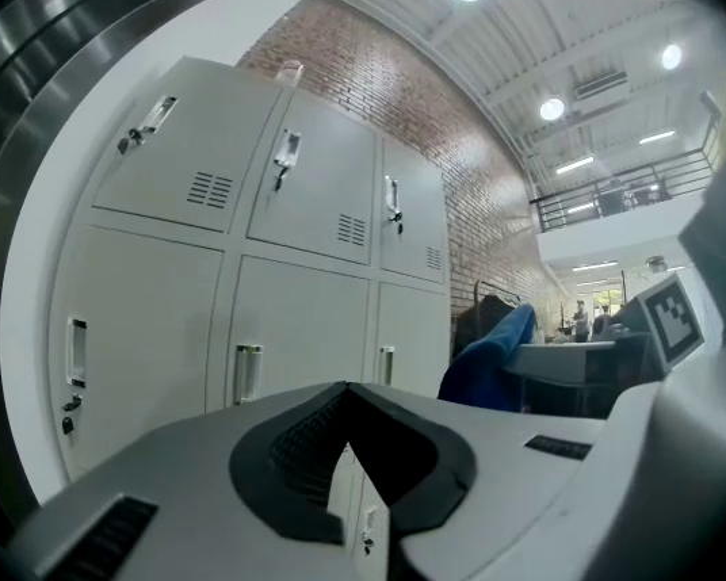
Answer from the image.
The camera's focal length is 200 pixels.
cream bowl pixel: no cream bowl visible
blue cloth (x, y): (490, 352)
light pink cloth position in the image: not visible
